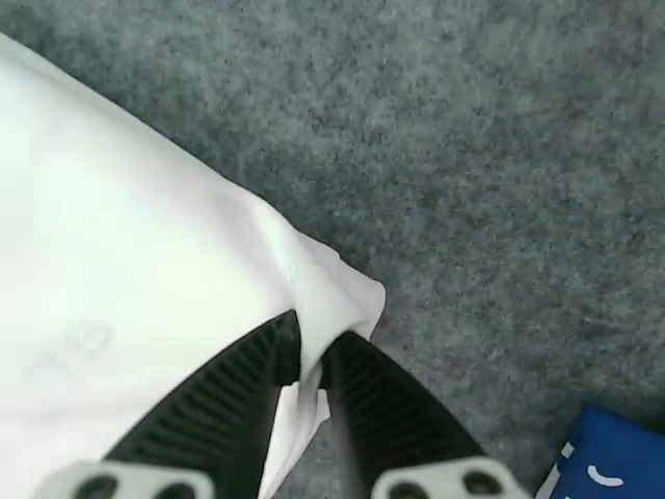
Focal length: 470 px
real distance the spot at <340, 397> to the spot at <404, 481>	0.028 m
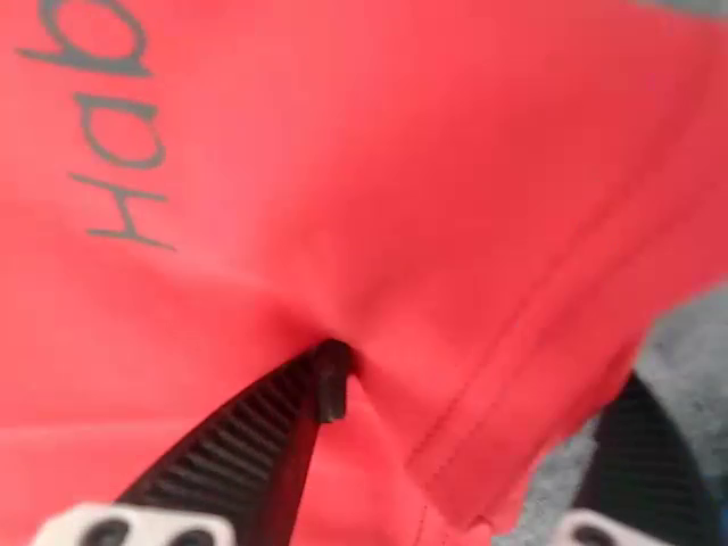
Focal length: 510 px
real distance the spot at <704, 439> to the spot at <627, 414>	0.069 m
